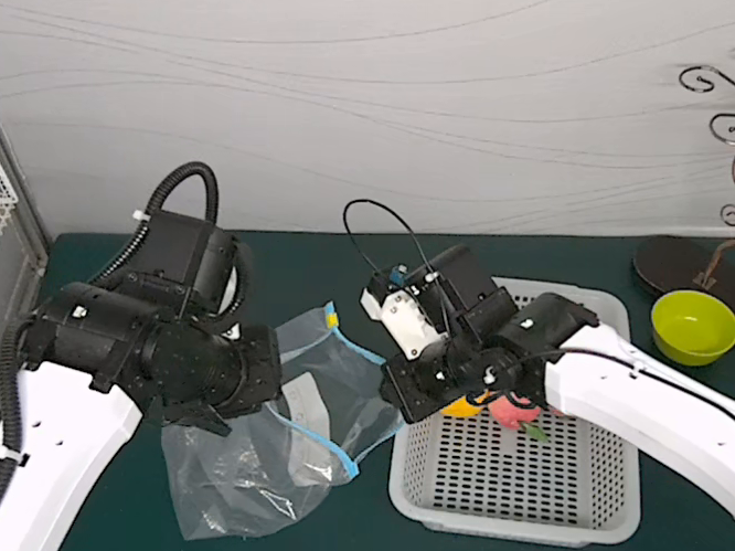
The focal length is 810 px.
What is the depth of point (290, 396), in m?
0.95
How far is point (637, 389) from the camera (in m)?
0.57
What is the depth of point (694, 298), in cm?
111.1
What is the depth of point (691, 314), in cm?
110.6
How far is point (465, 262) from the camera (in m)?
0.68
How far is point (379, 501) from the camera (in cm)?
85.1
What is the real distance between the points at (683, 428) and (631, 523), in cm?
32.8
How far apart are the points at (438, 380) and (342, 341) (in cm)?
12.2
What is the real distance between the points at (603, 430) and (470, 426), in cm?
43.6
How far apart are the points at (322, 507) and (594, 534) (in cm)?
28.2
